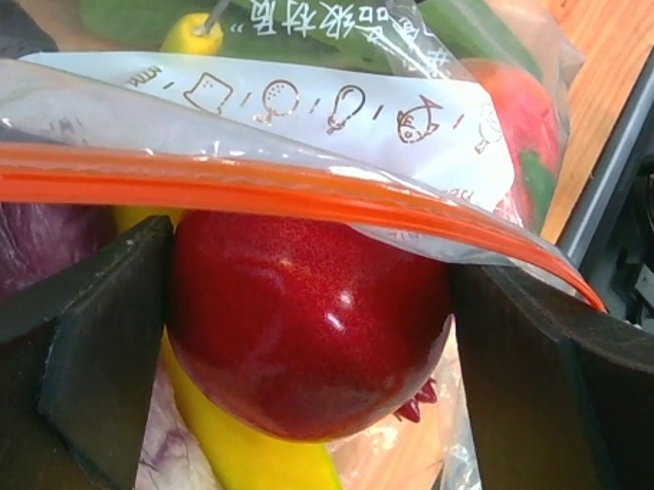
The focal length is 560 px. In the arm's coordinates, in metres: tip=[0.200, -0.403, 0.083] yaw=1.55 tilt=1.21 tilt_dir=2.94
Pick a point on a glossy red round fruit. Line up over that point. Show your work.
Glossy red round fruit: pixel (306, 315)
Spot straight below the gripper: (312, 238)
Error right in the image ≈ -0.017 m
Error up in the image ≈ -0.021 m
Image right, in the arm's axes = (cos(yaw), sin(yaw)) = (cos(1.55), sin(1.55)) = (0.021, 1.000)
Image up, in the arm's axes = (-sin(yaw), cos(yaw)) = (-1.000, 0.021)
Move = error right × image right + error up × image up = -0.017 × (0.021, 1.000) + (-0.021) × (-1.000, 0.021) = (0.021, -0.017) m
Target = tip + move = (0.200, -0.403) + (0.021, -0.017) = (0.221, -0.420) m
Distance to move = √(0.021² + (-0.017)²) = 0.027 m
Lined up before moving (within 0.02 m)? 0.027 ≥ 0.02, so no
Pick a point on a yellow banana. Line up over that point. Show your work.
Yellow banana: pixel (235, 451)
Spot straight below the gripper: (312, 238)
Error right in the image ≈ -0.012 m
Error up in the image ≈ -0.054 m
Image right, in the arm's axes = (cos(yaw), sin(yaw)) = (cos(1.55), sin(1.55)) = (0.021, 1.000)
Image up, in the arm's axes = (-sin(yaw), cos(yaw)) = (-1.000, 0.021)
Move = error right × image right + error up × image up = -0.012 × (0.021, 1.000) + (-0.054) × (-1.000, 0.021) = (0.054, -0.013) m
Target = tip + move = (0.200, -0.403) + (0.054, -0.013) = (0.254, -0.416) m
Distance to move = √(0.054² + (-0.013)²) = 0.056 m
Lined up before moving (within 0.02 m)? 0.056 ≥ 0.02, so no
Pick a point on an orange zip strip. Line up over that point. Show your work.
Orange zip strip: pixel (134, 171)
Spot straight below the gripper: (312, 238)
Error right in the image ≈ -0.053 m
Error up in the image ≈ -0.001 m
Image right, in the arm's axes = (cos(yaw), sin(yaw)) = (cos(1.55), sin(1.55)) = (0.021, 1.000)
Image up, in the arm's axes = (-sin(yaw), cos(yaw)) = (-1.000, 0.021)
Move = error right × image right + error up × image up = -0.053 × (0.021, 1.000) + (-0.001) × (-1.000, 0.021) = (0.000, -0.053) m
Target = tip + move = (0.200, -0.403) + (0.000, -0.053) = (0.200, -0.456) m
Distance to move = √(0.000² + (-0.053)²) = 0.053 m
Lined up before moving (within 0.02 m)? 0.053 ≥ 0.02, so no
